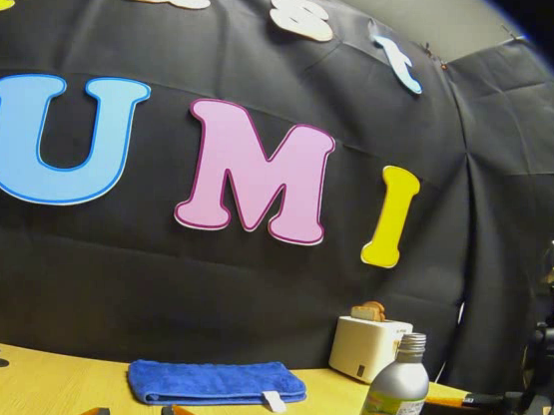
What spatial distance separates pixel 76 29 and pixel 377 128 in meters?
0.85

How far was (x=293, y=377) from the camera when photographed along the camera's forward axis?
1.841 ft

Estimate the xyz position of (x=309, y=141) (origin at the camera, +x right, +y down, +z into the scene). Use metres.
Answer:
(0.092, -0.184, 0.787)

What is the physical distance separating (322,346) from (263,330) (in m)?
0.20

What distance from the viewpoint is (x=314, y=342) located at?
75.2 centimetres

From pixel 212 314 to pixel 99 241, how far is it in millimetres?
293

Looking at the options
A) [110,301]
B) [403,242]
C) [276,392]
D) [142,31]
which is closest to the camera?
[276,392]

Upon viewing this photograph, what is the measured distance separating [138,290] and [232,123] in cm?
45.9

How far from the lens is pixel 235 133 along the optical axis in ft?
2.27

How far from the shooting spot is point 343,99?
2.880 feet

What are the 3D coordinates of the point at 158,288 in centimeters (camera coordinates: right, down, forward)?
(-23.1, 18.3, 57.9)

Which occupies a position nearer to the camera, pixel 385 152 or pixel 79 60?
pixel 79 60

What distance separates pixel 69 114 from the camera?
53.3 cm

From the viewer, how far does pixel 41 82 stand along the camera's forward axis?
1.674 feet

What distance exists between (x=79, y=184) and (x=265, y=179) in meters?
0.39

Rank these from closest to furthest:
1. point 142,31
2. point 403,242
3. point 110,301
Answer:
point 110,301 < point 142,31 < point 403,242

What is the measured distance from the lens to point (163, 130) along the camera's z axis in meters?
0.62

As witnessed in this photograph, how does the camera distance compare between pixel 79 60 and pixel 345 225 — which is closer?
pixel 79 60

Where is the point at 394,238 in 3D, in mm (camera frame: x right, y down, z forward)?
(340, 79, 863)

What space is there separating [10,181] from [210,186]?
40.2cm

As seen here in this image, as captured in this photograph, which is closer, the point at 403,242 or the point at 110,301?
the point at 110,301

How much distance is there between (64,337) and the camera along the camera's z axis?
0.49m

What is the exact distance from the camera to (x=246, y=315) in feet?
2.17
